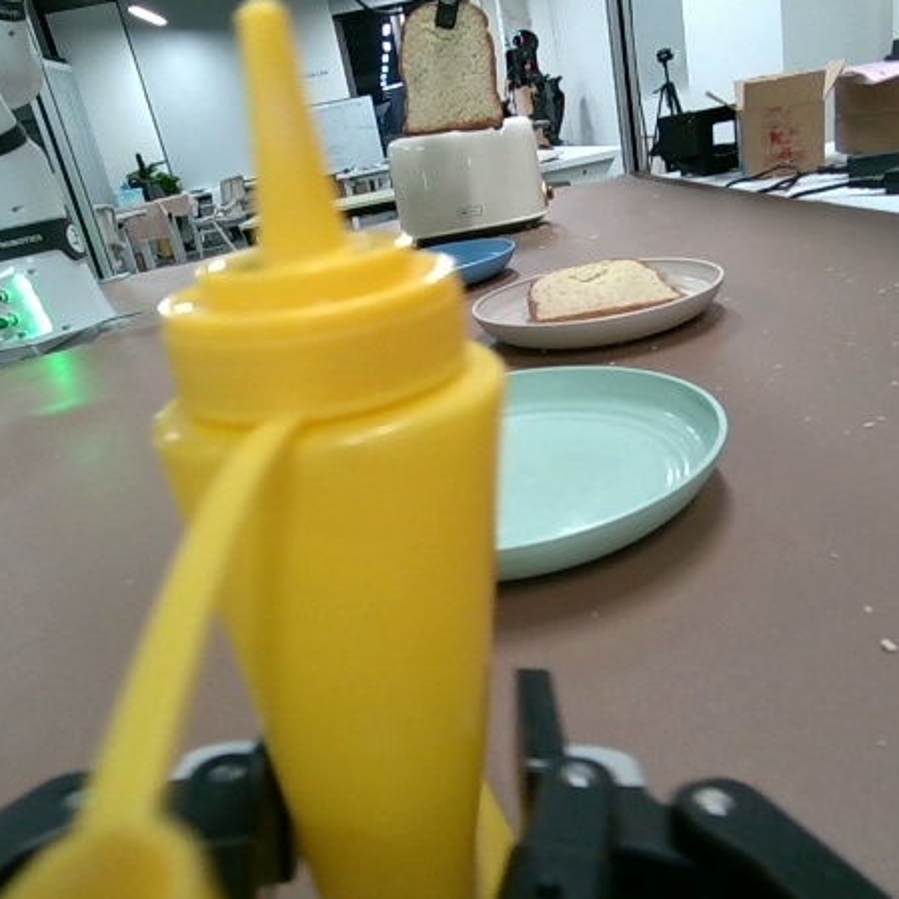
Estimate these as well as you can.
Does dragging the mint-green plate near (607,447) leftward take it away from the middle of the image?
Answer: no
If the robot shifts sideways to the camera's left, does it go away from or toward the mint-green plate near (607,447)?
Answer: away from
